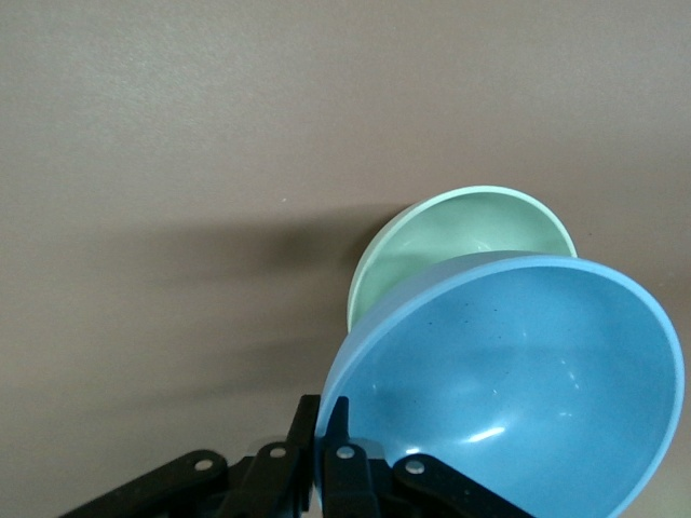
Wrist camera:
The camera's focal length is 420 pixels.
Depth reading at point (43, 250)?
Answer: The image puts point (43, 250) at a depth of 20.8 cm.
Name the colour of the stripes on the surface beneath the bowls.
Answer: The surface beneath the bowls has no stripes; it is a plain brownish beige.
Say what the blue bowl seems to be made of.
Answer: The blue bowl seems to be made of plastic.
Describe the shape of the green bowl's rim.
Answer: The green bowl's rim is round.
